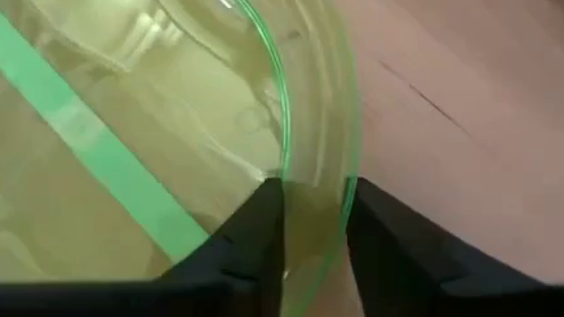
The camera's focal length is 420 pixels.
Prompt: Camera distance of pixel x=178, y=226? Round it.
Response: approx. 11 cm

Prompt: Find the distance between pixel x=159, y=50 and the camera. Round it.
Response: approx. 11 cm

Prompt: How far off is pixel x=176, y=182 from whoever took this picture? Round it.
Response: approx. 11 cm

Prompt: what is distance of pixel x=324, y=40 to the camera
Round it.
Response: approx. 10 cm

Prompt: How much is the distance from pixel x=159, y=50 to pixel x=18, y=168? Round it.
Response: approx. 5 cm

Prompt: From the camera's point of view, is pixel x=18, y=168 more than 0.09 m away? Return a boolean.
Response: true

